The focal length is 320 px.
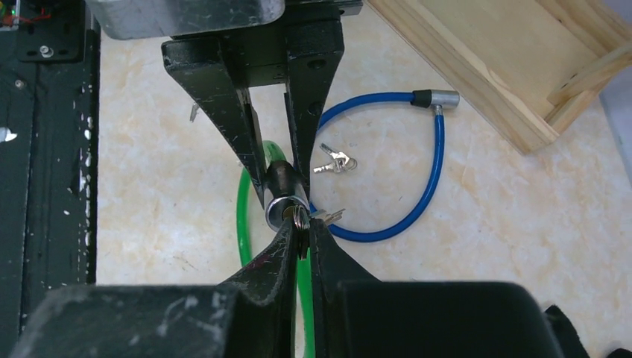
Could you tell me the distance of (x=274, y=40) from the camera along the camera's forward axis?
13.0cm

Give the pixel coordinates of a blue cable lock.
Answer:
(434, 180)

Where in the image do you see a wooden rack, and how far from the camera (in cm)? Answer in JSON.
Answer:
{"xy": [507, 67], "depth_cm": 46.9}

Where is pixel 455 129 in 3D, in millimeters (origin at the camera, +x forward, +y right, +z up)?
(441, 192, 71)

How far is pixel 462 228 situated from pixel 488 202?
0.174ft

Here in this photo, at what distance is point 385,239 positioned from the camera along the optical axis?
39.5 cm

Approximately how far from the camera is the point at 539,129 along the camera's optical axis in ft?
1.296

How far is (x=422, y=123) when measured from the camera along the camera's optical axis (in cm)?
43.7

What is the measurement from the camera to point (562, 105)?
0.437 metres

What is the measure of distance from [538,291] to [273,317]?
0.471 metres

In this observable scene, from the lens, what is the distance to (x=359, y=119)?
1.406 ft

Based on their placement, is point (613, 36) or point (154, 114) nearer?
point (154, 114)

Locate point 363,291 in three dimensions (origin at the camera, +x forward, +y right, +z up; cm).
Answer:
(3.4, 0.5, -1.2)

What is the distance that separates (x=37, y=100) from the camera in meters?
0.384

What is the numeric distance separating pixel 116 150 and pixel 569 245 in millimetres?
588

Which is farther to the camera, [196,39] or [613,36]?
[613,36]

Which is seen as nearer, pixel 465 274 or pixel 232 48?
pixel 232 48

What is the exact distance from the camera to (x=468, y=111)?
0.450 m

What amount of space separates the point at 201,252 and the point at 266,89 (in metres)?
0.220
